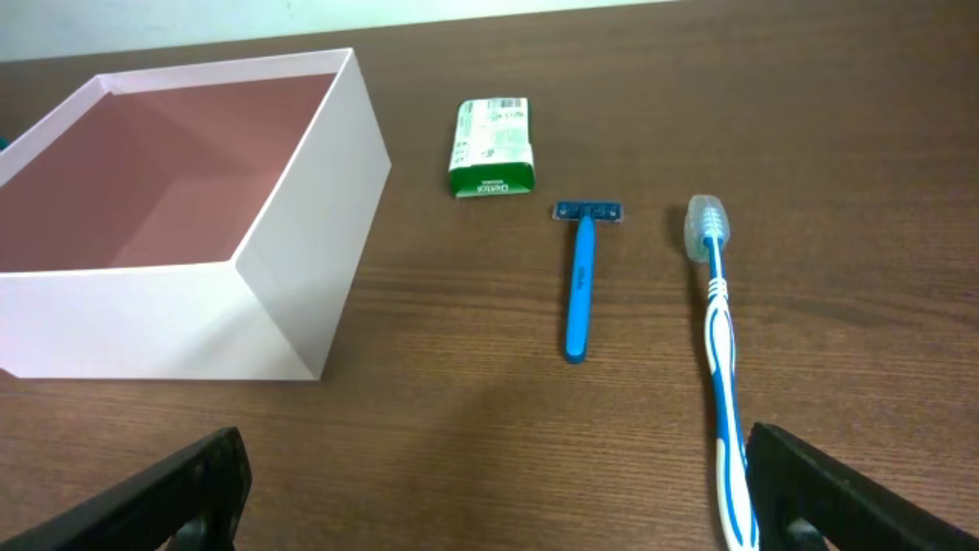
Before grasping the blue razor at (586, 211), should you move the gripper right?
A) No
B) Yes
B
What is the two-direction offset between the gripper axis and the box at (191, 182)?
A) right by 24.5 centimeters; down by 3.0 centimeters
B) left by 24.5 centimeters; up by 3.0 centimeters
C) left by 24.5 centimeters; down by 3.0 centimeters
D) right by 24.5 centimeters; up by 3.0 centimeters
C
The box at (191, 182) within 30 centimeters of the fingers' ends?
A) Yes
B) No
B
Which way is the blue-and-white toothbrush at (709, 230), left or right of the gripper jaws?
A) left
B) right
B
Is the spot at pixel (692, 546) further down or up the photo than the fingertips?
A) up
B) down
B
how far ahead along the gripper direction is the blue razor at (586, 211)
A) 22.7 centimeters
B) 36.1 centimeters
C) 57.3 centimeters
A
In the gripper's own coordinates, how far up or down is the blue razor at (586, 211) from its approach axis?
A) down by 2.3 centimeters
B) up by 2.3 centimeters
A
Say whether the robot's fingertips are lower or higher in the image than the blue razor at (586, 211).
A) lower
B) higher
A
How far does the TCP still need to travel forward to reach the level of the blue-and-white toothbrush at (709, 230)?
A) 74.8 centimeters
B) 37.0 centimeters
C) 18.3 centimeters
C
